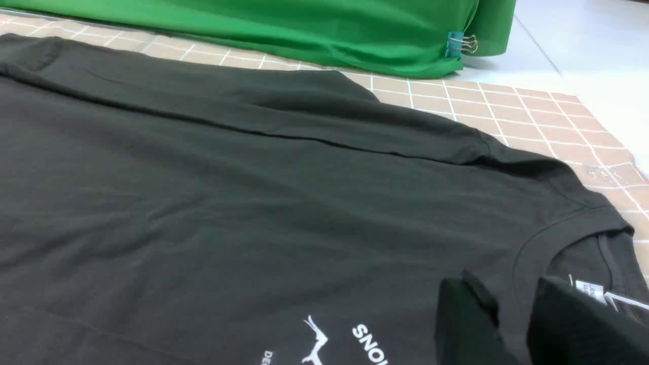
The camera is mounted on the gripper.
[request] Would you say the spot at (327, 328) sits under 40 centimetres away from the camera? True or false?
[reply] True
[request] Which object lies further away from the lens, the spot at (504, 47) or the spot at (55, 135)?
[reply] The spot at (504, 47)
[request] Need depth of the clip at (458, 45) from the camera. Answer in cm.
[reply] About 63.6 centimetres
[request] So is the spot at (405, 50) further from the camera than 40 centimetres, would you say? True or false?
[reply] True
